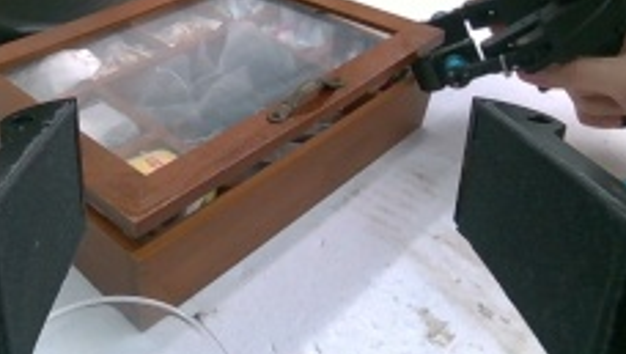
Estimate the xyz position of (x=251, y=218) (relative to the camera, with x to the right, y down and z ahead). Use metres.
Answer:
(-0.032, 0.021, 0.307)

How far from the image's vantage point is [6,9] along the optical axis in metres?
0.995

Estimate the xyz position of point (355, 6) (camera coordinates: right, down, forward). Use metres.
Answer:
(0.031, -0.127, 0.444)

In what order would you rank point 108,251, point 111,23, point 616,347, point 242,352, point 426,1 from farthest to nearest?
point 426,1 → point 111,23 → point 242,352 → point 108,251 → point 616,347

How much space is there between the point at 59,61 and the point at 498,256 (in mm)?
321

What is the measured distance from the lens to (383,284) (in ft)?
1.071

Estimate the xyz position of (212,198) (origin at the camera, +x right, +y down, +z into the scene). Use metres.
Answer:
(-0.048, 0.010, 0.281)

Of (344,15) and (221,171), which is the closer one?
(221,171)

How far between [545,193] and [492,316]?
0.246m

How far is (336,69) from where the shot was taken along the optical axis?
1.184 feet

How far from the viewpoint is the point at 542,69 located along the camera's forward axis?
0.361m

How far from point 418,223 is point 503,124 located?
269mm

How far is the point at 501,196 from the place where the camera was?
0.103m

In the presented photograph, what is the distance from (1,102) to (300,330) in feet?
0.660

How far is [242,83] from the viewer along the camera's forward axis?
14.41 inches

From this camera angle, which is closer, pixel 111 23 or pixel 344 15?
pixel 111 23

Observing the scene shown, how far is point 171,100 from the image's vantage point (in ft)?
1.123

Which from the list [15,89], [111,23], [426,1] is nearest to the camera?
[15,89]

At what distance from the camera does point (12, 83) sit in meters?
0.323

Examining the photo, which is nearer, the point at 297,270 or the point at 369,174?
the point at 297,270

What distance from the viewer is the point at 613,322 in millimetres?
80

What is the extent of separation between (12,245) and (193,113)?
26.9cm

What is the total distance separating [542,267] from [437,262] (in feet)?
0.844
